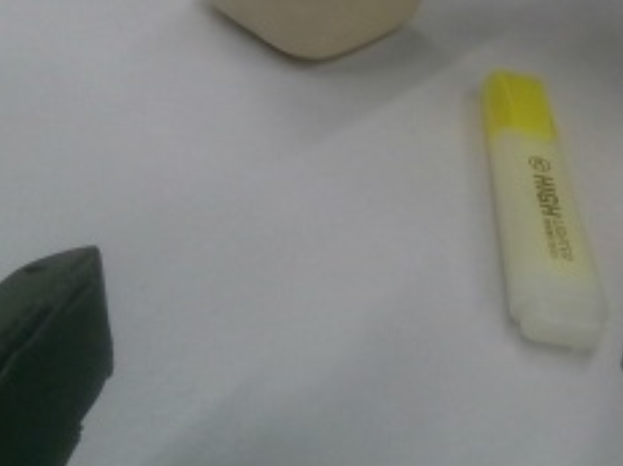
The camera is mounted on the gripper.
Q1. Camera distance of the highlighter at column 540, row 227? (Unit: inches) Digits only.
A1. 6.7

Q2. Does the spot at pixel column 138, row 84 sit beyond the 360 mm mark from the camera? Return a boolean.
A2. False

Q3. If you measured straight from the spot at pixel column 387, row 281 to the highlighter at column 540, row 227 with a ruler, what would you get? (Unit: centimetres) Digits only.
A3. 4.7

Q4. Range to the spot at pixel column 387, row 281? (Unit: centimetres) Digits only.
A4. 16.8

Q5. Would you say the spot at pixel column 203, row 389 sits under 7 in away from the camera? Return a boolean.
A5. True

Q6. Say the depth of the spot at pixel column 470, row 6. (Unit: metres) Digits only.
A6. 0.293

